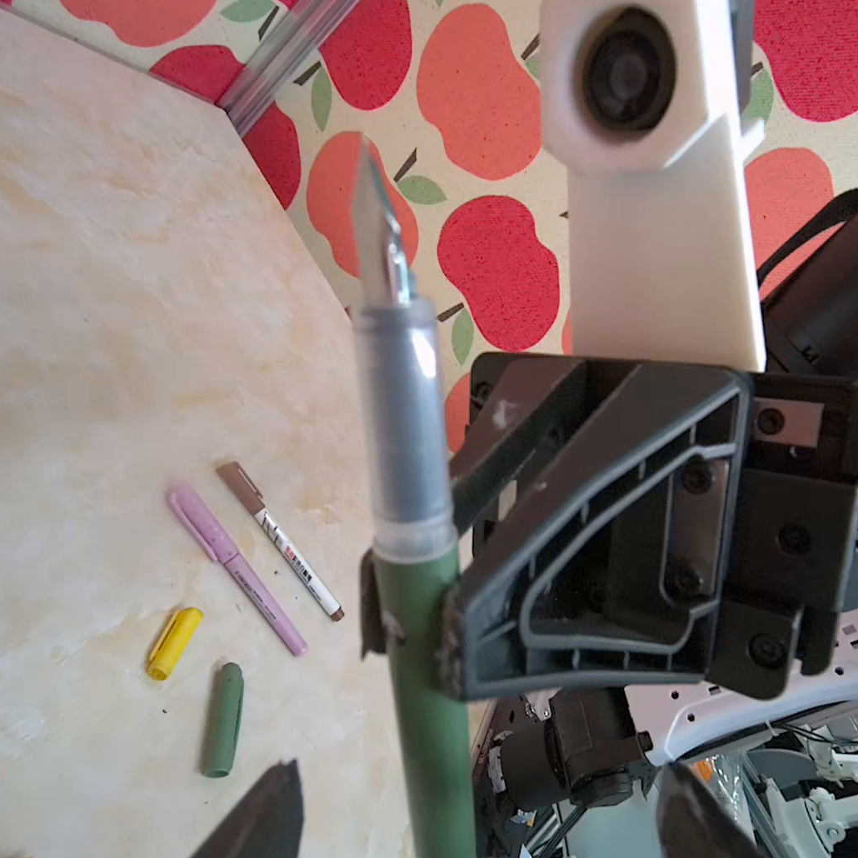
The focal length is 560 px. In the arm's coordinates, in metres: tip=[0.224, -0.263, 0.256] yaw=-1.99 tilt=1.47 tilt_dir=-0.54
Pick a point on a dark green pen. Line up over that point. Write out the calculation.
Dark green pen: at (436, 803)
Going straight down, the gripper lands: below the picture
Gap right in the picture ≈ -0.011 m
Gap up in the picture ≈ -0.006 m, ignoring height (the point only appears above the landing spot because of the viewpoint)
Picture right, in the arm's axes = (cos(yaw), sin(yaw)) = (cos(-1.99), sin(-1.99)) = (-0.407, -0.913)
Picture up, in the arm's axes = (-sin(yaw), cos(yaw)) = (0.913, -0.407)
Move = gap right · picture right + gap up · picture up = -0.011 · (-0.407, -0.913) + (-0.006) · (0.913, -0.407) = (-0.001, 0.012) m
Target = tip + move = (0.224, -0.263) + (-0.001, 0.012) = (0.223, -0.251) m
Length of the move = √((-0.001)² + 0.012²) = 0.012 m
Already lined up (within 0.02 m)? 0.012 < 0.02, so yes
